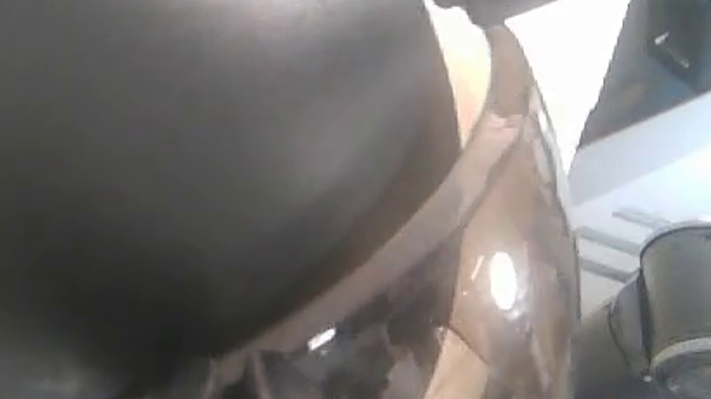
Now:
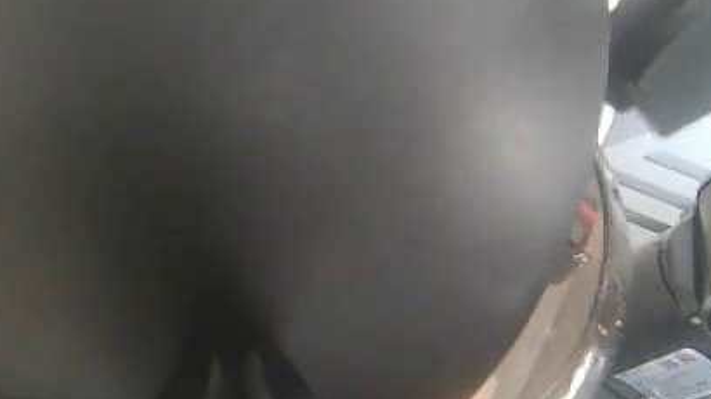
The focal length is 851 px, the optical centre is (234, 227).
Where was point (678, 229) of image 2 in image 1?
[625, 291]
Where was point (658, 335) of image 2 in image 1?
[615, 394]
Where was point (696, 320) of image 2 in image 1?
[647, 377]
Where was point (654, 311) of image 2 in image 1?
[609, 370]
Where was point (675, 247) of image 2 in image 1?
[622, 308]
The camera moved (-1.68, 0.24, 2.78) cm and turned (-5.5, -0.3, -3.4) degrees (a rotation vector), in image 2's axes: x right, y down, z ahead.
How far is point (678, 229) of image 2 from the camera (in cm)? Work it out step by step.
Same point in image 1: (625, 291)
Lens distortion: small
Without the rotation = (625, 291) rotated by (5.5, 0.3, 3.4) degrees = (627, 232)
Parallax in x = 627 - 678 = -51 px
Pixels from centre = 627 - 234 = 393 px
Depth = (focal length * move right - pixels from centre * move ahead) / parallax = (851 * (-1.68) - 393 * 2.78) / (-51) = (-1429.68 - 1092.54) / (-51) = -2522.22 / (-51) = 49.5 cm
